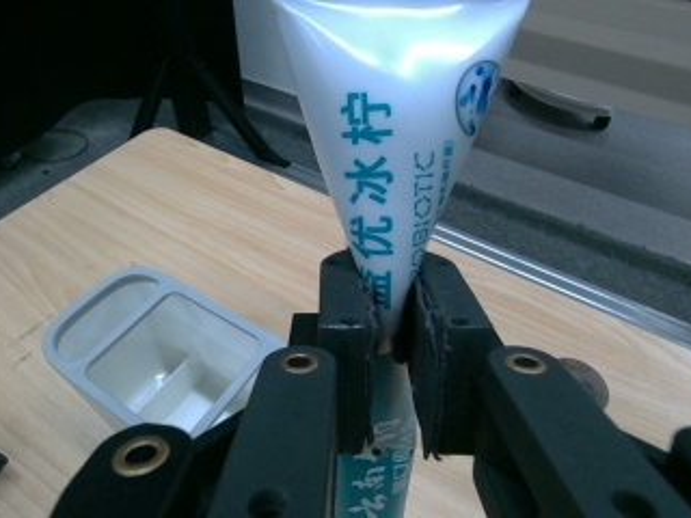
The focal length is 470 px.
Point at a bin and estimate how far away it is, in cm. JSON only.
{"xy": [154, 350], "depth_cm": 29.4}
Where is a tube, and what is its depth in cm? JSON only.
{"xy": [394, 139], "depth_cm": 7.1}
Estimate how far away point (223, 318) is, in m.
0.268
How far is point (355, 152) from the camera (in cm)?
7.4
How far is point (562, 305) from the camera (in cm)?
41.9
